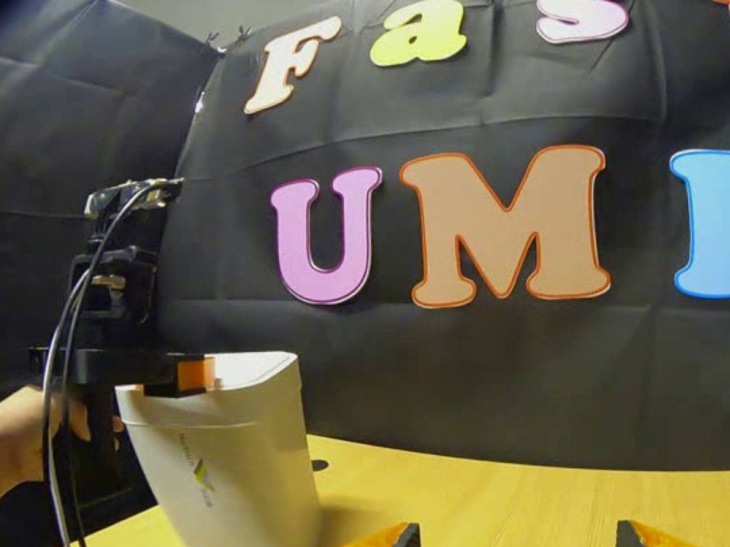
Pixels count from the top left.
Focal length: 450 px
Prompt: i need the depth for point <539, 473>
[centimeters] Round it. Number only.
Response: 64

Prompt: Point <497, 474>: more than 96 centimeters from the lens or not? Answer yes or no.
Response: no

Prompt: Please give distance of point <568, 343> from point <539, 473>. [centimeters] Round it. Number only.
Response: 26

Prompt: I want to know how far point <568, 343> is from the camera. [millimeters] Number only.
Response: 661

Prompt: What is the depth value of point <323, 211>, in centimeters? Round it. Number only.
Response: 93

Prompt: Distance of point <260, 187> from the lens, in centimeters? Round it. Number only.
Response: 104

